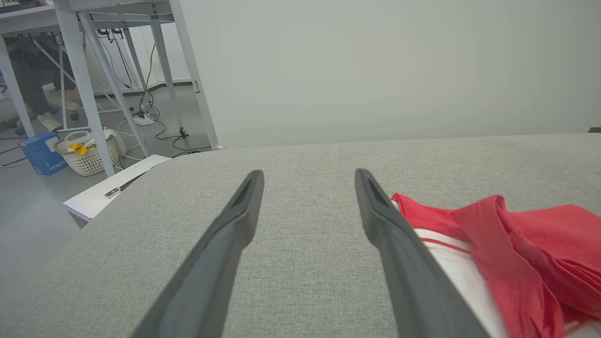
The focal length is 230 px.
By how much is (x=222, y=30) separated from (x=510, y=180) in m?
0.56

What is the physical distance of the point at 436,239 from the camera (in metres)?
0.22

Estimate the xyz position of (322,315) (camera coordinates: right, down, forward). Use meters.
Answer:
(0.018, 0.123, 0.180)

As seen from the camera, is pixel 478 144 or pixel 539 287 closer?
pixel 539 287

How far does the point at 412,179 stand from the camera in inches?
12.41

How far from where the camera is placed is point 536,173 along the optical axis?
0.990ft

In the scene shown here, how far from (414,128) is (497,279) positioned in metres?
0.49

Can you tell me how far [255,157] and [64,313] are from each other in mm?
297

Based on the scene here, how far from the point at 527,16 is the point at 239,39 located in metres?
0.64

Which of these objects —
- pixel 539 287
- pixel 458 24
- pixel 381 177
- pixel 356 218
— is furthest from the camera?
pixel 458 24

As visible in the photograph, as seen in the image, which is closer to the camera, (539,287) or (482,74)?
(539,287)

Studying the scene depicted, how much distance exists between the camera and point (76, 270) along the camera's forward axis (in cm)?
23.8

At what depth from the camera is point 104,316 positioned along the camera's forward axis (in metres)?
0.19

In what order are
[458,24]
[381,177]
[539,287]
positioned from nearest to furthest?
[539,287]
[381,177]
[458,24]

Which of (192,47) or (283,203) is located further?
(192,47)

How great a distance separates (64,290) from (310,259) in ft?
0.83

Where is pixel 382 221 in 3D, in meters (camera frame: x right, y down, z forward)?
(0.029, 0.021, 0.079)

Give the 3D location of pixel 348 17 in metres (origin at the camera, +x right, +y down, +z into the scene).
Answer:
(0.101, -0.300, 0.470)

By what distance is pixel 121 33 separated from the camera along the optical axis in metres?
2.04

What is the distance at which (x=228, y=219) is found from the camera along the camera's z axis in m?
0.08

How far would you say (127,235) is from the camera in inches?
10.95

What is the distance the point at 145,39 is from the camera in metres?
2.40

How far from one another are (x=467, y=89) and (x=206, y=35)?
2.032 feet
